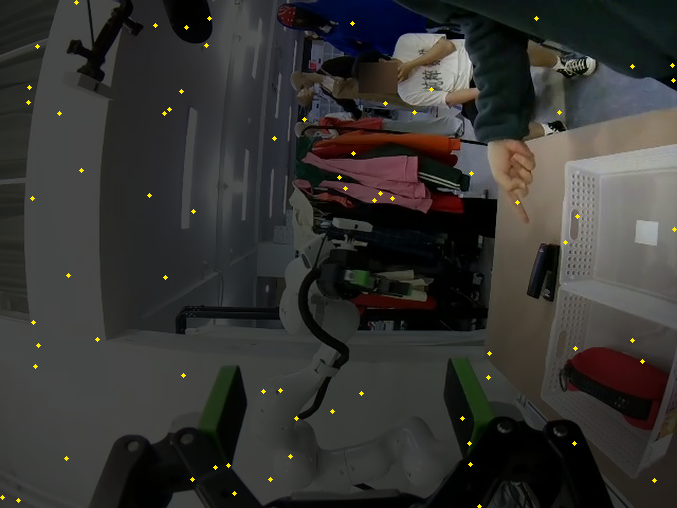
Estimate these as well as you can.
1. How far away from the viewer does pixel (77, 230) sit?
1.69 metres
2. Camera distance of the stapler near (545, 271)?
0.70 metres
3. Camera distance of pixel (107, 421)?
1.78 metres
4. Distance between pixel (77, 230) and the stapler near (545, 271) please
2.06 metres
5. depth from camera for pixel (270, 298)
5.08 metres
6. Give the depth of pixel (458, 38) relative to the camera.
1.90 metres
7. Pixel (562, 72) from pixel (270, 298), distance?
4.32 metres
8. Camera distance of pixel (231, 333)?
2.12 metres
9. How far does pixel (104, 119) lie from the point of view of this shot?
1.64 metres
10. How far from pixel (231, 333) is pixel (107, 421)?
0.93 metres
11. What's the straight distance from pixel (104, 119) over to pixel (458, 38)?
2.01 metres
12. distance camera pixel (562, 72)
1.63 metres
